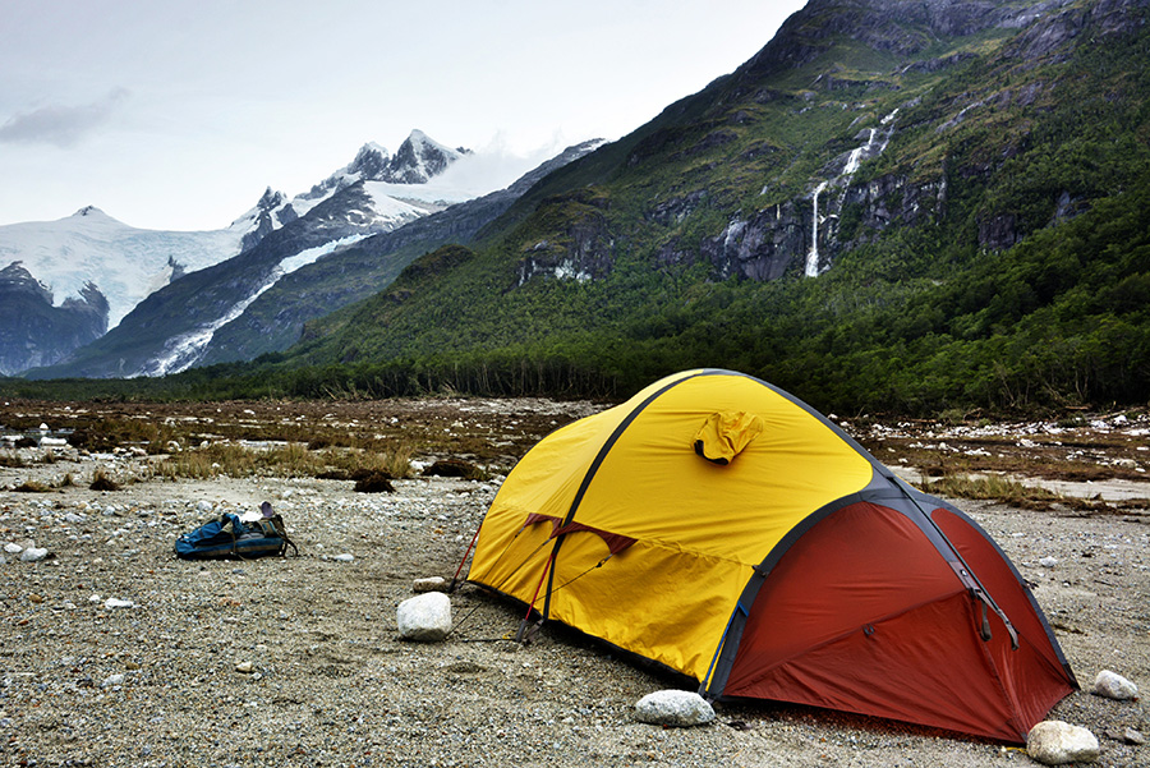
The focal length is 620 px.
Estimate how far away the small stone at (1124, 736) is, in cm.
424.2
